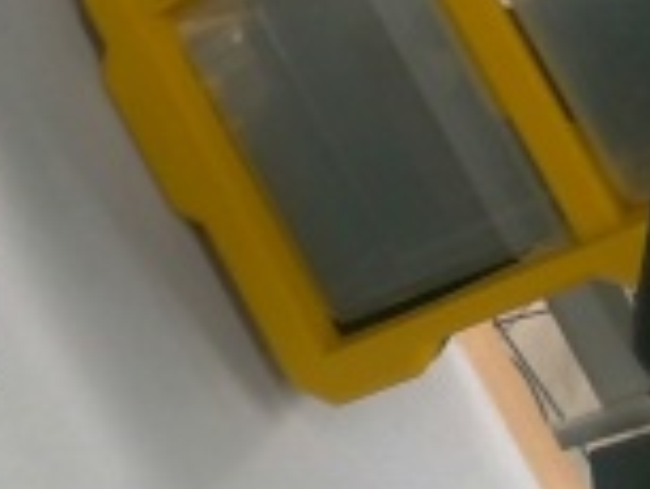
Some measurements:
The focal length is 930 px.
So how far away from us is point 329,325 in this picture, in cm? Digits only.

29.8

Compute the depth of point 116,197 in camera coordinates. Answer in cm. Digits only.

27.9

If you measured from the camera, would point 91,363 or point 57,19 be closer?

point 91,363

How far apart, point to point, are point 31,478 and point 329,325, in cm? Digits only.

11.2

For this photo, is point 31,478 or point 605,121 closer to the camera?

point 31,478

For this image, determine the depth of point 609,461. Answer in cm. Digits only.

203.8

